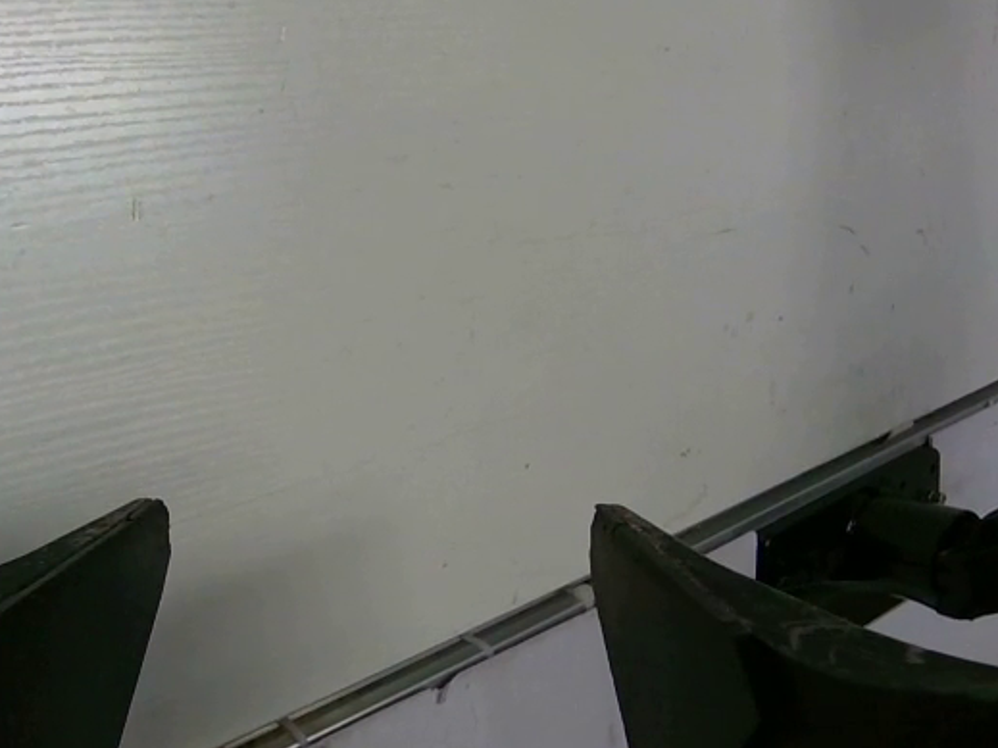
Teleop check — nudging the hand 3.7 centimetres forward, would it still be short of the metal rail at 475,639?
yes

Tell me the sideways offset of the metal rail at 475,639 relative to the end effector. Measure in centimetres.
right: 3.9 centimetres

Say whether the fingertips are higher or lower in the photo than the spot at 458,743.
higher

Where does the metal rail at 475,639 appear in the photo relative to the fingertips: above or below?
below

